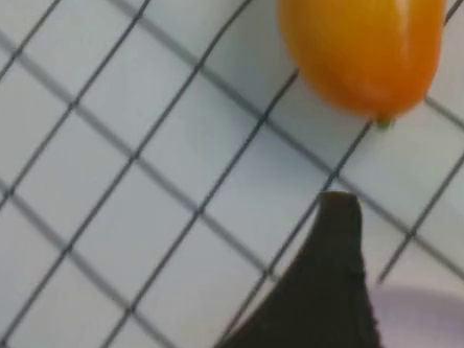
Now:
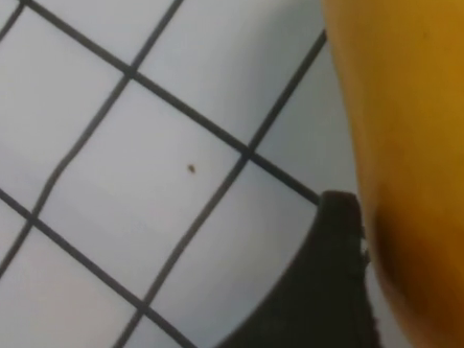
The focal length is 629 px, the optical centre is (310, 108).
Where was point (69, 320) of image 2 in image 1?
[156, 70]
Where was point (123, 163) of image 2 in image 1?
out of view
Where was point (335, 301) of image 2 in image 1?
on the gripper
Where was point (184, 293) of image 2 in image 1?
[225, 54]
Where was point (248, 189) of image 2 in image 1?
out of view
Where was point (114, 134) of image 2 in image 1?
out of view
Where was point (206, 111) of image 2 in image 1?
out of view
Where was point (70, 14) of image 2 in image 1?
out of view
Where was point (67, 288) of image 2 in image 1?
[156, 53]
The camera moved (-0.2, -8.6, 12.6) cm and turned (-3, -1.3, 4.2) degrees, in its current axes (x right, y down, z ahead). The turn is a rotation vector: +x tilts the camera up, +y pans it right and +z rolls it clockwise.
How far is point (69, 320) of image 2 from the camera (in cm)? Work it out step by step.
In image 1: (156, 70)
Lens distortion: small
Corrected for the turn = (156, 70) rotated by (3, 1.3, -4.2) degrees = (167, 48)
Shift in y = 48 − 320 = -272 px
Pixels from centre = 48 − 108 = -60 px
Depth = (focal length × move down − pixels from centre × move ahead) ÷ shift = (629 × (-8.6) − (-60) × 12.6) ÷ (-272) = (-5409.4 − (-756)) ÷ (-272) = -4653.4 ÷ (-272) = 17.1 cm
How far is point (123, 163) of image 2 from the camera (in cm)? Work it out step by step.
In image 1: out of view, so can't triangulate
Depth ≈ 17.5 cm
